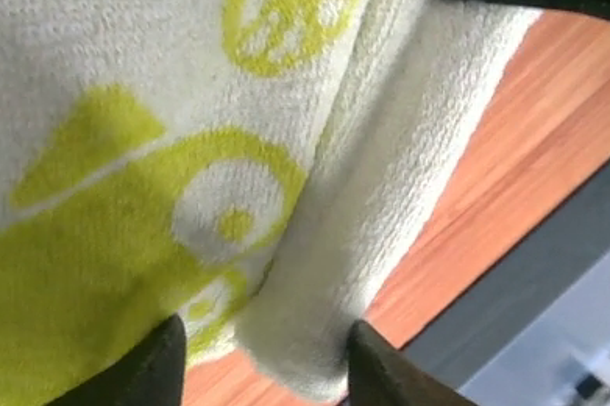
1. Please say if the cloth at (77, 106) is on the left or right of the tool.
Going by the photo, left.
